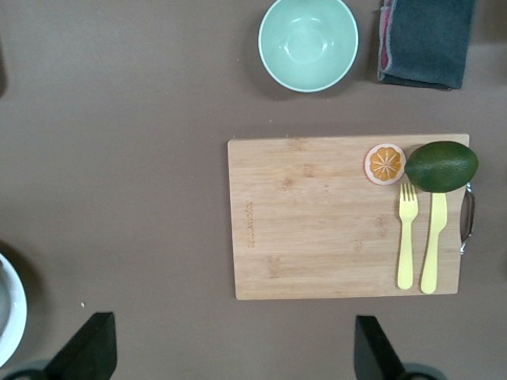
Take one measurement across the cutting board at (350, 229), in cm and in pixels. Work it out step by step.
True size ~ 23.5 cm
Edges: (348, 136), (352, 296)
Apparent size = sqrt((352 - 348)**2 + (296 - 136)**2) = 160 px
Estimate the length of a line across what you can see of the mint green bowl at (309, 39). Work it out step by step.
True size ~ 12.1 cm
Edges: (258, 40), (357, 40)
Apparent size = 357 - 258 = 99 px
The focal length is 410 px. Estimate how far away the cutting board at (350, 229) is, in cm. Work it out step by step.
Depth = focal length * true size / apparent size = 410 * 23.5 / 160 = 60.2 cm
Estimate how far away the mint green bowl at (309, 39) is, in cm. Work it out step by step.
Depth = focal length * true size / apparent size = 410 * 12.1 / 99 = 50.1 cm
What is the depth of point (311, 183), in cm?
56.2
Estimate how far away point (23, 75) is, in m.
0.554
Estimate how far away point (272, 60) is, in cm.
51.7
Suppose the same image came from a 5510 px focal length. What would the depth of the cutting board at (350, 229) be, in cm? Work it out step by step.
Depth = focal length * true size / apparent size = 5510 * 23.5 / 160 = 809.3 cm
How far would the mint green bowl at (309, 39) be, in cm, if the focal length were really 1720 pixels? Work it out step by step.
Depth = focal length * true size / apparent size = 1720 * 12.1 / 99 = 210.2 cm
